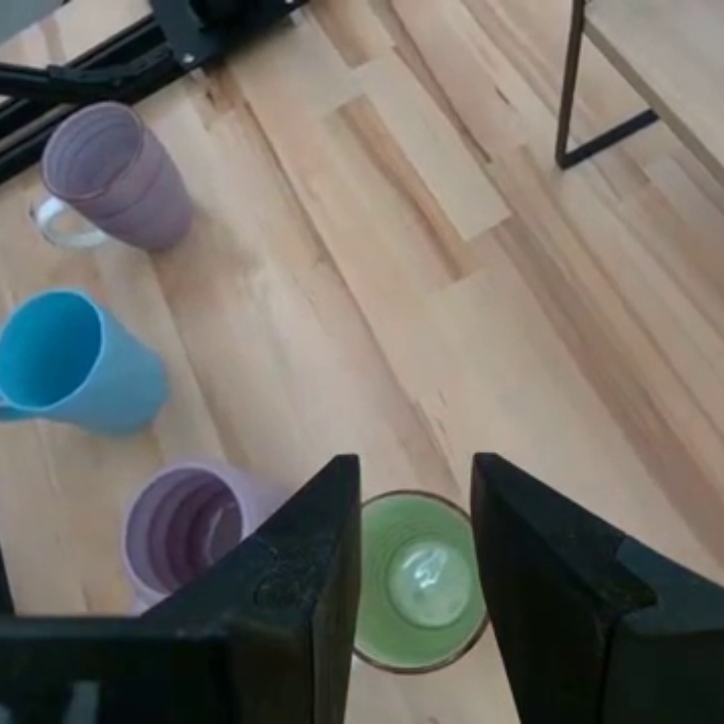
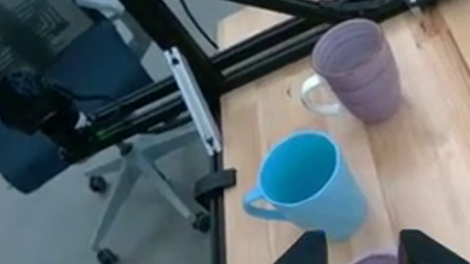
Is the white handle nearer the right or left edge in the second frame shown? Right.
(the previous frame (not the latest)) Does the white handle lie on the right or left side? Left.
